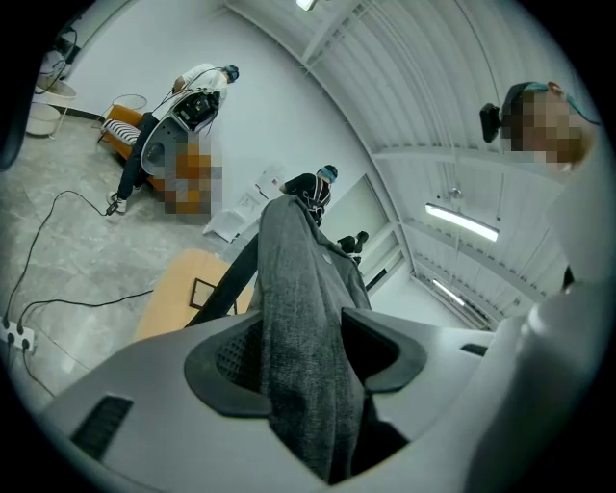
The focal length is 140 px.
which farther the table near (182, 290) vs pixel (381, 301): pixel (381, 301)
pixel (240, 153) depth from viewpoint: 5.0 feet
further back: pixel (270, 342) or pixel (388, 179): pixel (388, 179)
